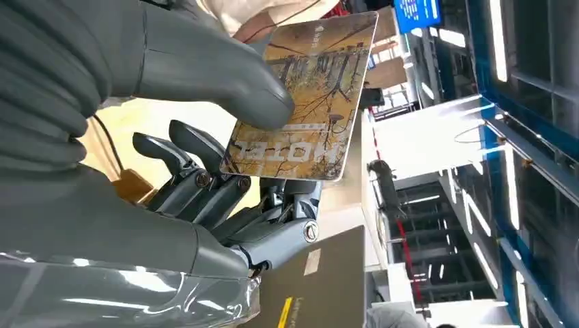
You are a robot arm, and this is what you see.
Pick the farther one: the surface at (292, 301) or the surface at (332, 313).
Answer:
The surface at (292, 301), by depth.
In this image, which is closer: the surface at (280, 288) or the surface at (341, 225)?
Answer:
The surface at (280, 288) is in front.
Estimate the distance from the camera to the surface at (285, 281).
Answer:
Close to 56.1 cm.
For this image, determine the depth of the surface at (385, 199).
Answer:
Maybe 89.7 cm.
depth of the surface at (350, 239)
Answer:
It's 56.2 cm away.
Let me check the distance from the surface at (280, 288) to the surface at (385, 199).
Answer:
Somewhere around 47.7 cm.
